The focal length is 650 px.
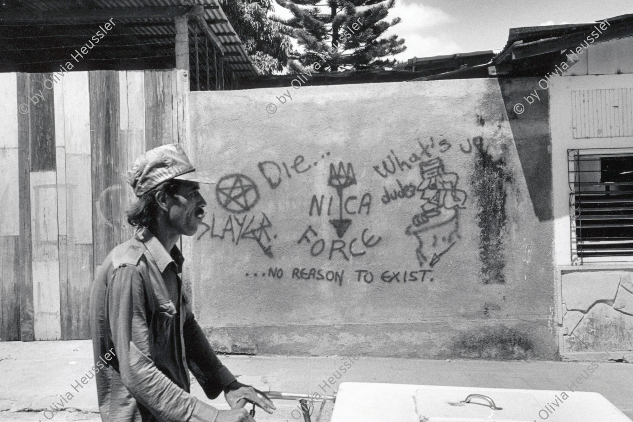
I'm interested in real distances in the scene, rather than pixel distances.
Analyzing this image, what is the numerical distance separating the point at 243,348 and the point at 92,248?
208 centimetres

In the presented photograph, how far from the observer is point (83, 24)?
904 cm

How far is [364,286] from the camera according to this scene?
7348 millimetres

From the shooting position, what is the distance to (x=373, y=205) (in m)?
7.37

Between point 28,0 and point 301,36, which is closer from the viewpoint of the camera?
point 28,0

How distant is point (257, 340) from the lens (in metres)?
7.36

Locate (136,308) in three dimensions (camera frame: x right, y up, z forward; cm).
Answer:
(-59, -32, 212)

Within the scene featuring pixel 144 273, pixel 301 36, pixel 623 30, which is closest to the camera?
pixel 144 273

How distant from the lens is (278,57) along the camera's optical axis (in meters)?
22.9

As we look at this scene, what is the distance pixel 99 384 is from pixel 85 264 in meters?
5.56

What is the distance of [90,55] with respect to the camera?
10195 millimetres

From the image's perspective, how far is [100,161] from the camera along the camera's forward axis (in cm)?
750

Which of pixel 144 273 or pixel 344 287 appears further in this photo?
pixel 344 287

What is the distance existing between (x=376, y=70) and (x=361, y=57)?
1442cm

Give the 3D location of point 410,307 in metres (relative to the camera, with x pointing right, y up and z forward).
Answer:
(1.06, -1.09, 7.32)

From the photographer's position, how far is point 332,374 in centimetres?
660

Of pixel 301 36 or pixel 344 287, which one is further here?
pixel 301 36

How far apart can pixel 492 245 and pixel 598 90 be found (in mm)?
2076

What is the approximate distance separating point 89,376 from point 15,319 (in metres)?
1.70

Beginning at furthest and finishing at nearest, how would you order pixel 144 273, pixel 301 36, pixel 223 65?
pixel 301 36, pixel 223 65, pixel 144 273

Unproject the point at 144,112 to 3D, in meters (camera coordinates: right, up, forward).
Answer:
(-1.98, 1.14, 7.51)

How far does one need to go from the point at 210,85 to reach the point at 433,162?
12.8ft

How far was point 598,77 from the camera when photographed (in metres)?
7.26
